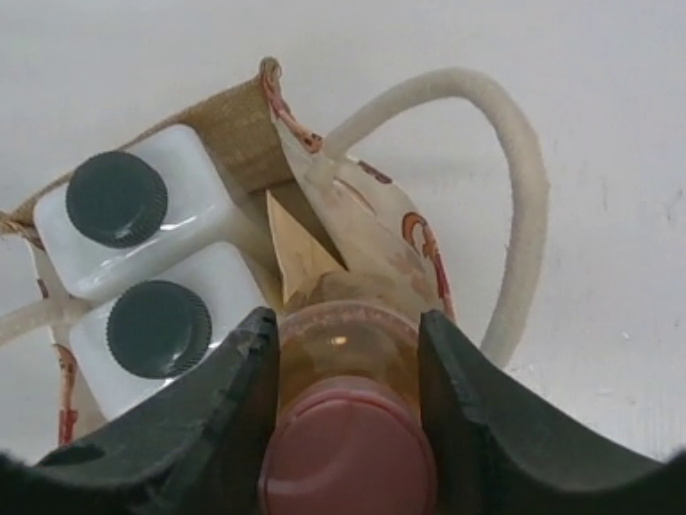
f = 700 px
1. For my depth test, please say which of the surface at (654, 366) and the surface at (319, 385) is the farther object. Format: JSON
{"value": "surface at (654, 366)"}
2. How much distance separates the camera from the surface at (18, 359), in centimetres? Format: JSON
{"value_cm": 43.7}
3. How far away from the viewer does the surface at (200, 32) sit, in centimetres? Format: JSON
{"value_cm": 46.6}
